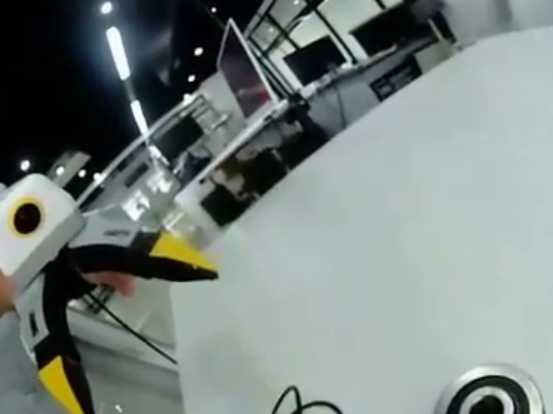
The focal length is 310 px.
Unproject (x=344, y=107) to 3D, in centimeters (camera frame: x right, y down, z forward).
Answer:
(43.8, -67.9, 199.6)

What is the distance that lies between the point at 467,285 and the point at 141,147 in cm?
458.9

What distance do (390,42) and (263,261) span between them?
9.841 ft

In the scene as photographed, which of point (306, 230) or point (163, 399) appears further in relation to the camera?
point (306, 230)

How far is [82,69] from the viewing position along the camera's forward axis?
251.6 cm

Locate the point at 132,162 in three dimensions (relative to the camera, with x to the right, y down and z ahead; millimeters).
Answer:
(-2038, -720, 4160)

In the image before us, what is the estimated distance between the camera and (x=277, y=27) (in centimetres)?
385.1

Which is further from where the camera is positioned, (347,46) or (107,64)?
(347,46)

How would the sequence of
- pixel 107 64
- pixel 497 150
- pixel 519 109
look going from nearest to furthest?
pixel 497 150 < pixel 519 109 < pixel 107 64

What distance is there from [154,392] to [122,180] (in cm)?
444.0

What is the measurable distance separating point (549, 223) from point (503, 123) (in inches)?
7.09

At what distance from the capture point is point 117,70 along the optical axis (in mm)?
2918

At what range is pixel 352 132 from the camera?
22.92 inches

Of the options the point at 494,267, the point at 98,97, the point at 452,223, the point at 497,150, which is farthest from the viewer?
the point at 98,97

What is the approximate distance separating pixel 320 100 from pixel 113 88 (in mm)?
2589

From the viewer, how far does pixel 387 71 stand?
183.5cm

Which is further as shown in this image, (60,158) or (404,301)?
(60,158)

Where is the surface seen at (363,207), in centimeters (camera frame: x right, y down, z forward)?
(8.4, -0.2, 29.6)

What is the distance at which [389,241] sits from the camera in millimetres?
224

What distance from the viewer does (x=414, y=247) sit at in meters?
0.200

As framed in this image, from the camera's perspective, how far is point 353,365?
0.149 metres

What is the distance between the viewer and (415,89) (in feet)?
1.991

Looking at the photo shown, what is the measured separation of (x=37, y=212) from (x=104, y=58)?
3.335m
